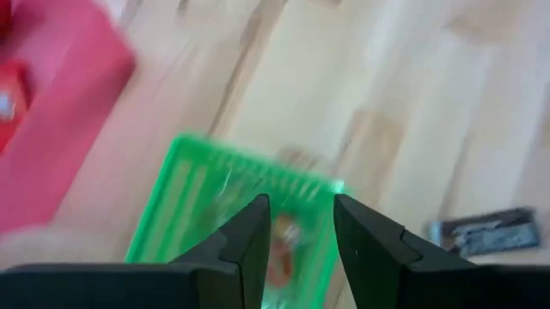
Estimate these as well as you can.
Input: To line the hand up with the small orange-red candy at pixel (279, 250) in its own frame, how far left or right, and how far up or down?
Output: Left by 0.9 centimetres, down by 6.9 centimetres
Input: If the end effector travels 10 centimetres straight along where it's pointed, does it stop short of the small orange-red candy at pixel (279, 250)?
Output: No
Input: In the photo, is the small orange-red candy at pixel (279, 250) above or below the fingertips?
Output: Below
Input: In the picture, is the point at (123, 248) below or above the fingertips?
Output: Below
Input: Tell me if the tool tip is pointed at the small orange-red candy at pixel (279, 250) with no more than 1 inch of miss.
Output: No
